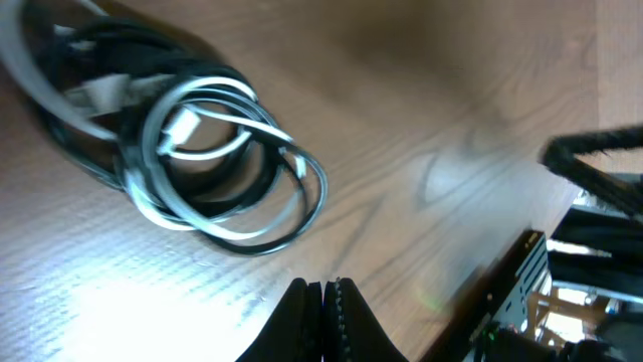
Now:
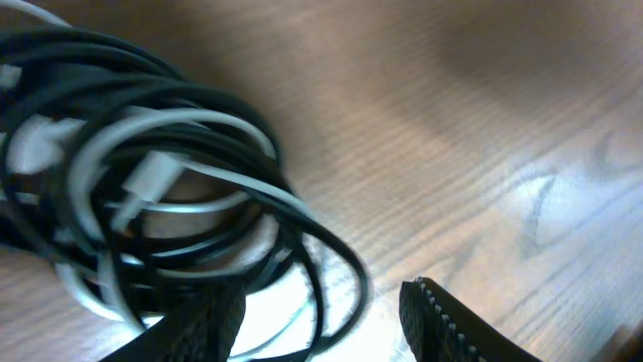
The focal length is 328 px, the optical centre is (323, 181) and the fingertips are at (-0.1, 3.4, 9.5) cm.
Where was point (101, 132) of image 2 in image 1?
[174, 87]
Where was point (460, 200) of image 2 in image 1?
[374, 165]
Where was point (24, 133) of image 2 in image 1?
[106, 84]
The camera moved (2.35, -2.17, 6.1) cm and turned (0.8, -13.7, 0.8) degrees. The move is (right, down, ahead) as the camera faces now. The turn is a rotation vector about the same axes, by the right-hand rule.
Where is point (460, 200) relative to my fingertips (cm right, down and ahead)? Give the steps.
Match in image 1: (374, 165)
Lens distortion: small
Without the rotation = (374, 165) rotated by (-0.8, 13.7, -0.8) degrees = (459, 167)
Shift in y = 167 − 200 = -33 px
Pixels from centre = 167 − 181 = -14 px
Depth = (focal length × move down − pixels from centre × move ahead) / shift = (328 × (-2.17) − (-14) × 6.1) / (-33) = (-711.76 − (-85.4)) / (-33) = -626.36 / (-33) = 19.0 cm
Right of the camera = (x − centre x) × depth / focal length = (460 − 323) × 19.0 / 328 = 7.9 cm
Down from the camera = (y − centre y) × depth / focal length = (200 − 181) × 19.0 / 328 = 1.1 cm
Offset = (right, down, depth) − fingertips = (7.9, 1.1, 19.0) − (-0.1, 3.4, 9.5) = (8.0, -2.3, 9.5) cm
If I closed now, would that point be between the fingertips? no
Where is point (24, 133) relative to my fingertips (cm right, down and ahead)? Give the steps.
Match in image 1: (106, 84)
Lens distortion: small
Without the rotation = (106, 84) rotated by (-0.8, 13.7, -0.8) degrees = (204, 102)
Shift in x = 204 − 24 = 180 px
Pixels from centre = 204 − 323 = -119 px
Depth = (focal length × move right − pixels from centre × move ahead) / shift = (328 × 2.35 − (-119) × 6.1) / 180 = (770.8 − (-725.9)) / 180 = 1496.7 / 180 = 8.3 cm
Right of the camera = (x − centre x) × depth / focal length = (24 − 323) × 8.3 / 328 = -7.6 cm
Down from the camera = (y − centre y) × depth / focal length = (133 − 181) × 8.3 / 328 = -1.2 cm
Offset = (right, down, depth) − fingertips = (-7.6, -1.2, 8.3) − (-0.1, 3.4, 9.5) = (-7.5, -4.6, -1.2) cm
If I closed now, would that point be between the fingertips? no
